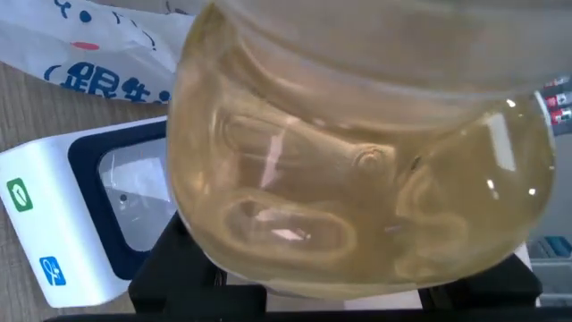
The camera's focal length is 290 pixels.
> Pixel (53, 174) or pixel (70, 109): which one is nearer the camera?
pixel (53, 174)
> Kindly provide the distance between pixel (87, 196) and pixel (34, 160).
2.9 cm
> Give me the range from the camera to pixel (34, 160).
13.7 cm
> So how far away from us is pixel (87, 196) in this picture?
14.1 cm
